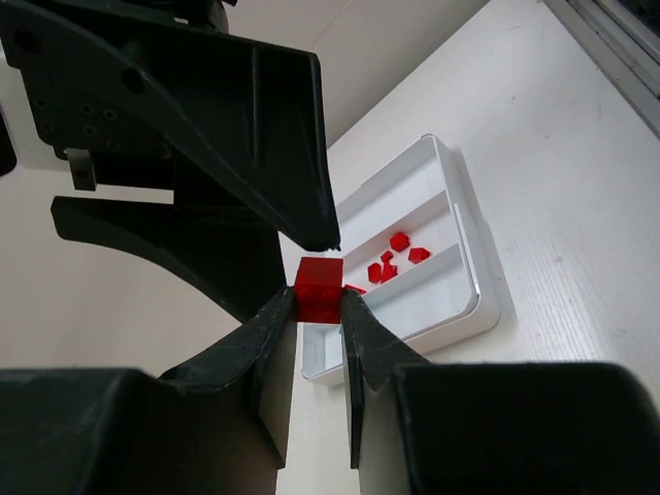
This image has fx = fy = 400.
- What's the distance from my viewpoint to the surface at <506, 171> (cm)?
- 46.3 cm
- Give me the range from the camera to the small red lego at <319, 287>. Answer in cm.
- 13.3 cm
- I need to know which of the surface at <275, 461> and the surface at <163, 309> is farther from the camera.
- the surface at <163, 309>
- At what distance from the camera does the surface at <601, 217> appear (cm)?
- 36.3 cm
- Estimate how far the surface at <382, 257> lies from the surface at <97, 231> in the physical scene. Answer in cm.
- 40.8 cm
